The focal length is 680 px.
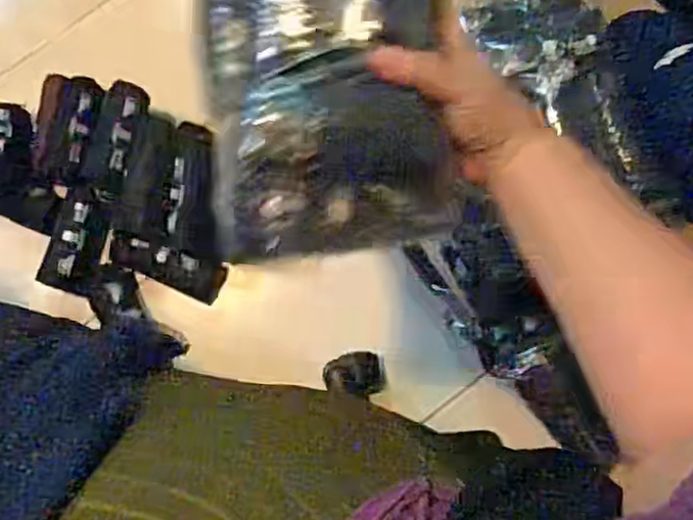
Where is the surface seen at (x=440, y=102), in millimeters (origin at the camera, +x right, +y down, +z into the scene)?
(58, -98, 422)

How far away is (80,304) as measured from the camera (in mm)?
942

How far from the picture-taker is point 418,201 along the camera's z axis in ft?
1.465

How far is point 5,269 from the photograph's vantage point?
38.83 inches

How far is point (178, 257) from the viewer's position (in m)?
0.953

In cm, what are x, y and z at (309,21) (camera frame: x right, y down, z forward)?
(-2.3, -14.9, 42.2)

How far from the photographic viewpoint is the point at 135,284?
37.35 inches

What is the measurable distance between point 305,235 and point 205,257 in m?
0.541

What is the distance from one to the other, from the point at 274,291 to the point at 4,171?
16.29 inches

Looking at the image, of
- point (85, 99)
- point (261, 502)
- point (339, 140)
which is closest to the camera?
point (261, 502)

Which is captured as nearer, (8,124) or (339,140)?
(339,140)

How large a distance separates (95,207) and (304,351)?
1.159ft

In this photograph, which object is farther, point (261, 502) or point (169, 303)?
point (169, 303)

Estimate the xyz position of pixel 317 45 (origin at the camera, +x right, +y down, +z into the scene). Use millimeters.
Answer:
(-18, -132, 416)

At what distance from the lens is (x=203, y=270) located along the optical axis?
95.6 cm

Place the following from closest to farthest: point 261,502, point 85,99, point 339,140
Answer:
point 261,502 → point 339,140 → point 85,99

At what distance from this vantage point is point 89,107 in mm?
918

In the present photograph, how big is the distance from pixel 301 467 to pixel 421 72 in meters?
0.251

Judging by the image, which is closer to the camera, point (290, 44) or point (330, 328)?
point (290, 44)

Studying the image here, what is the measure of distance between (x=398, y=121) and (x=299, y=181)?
0.072 m

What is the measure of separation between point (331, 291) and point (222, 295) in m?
0.158

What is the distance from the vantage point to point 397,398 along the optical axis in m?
0.952

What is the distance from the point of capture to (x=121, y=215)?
943mm
